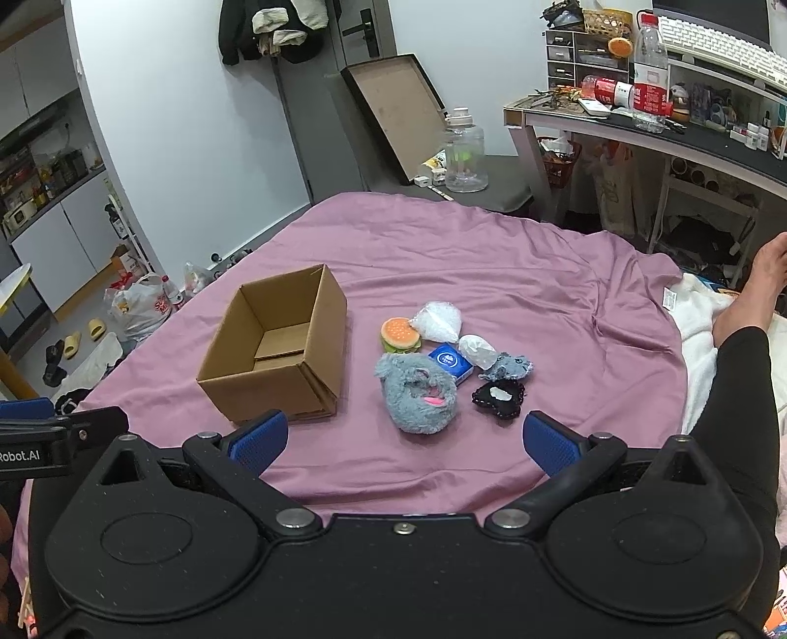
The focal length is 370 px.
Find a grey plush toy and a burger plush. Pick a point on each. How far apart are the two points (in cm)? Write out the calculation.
Grey plush toy: at (418, 393), depth ≈ 38.4 cm
Burger plush: at (401, 334), depth ≈ 48.1 cm
Difference across the image ≈ 6.3 cm
Depth difference = 48.1 − 38.4 = 9.7 cm
Straight-line distance = √(difference across the image² + depth difference²) = √(6.3² + 9.7²) = 11.6 cm
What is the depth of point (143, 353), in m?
0.61
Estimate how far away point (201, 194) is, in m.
1.44
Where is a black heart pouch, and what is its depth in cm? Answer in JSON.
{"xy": [498, 398], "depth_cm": 39.8}
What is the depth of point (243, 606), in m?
0.04
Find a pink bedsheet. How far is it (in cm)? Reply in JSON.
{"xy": [541, 295], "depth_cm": 53.0}
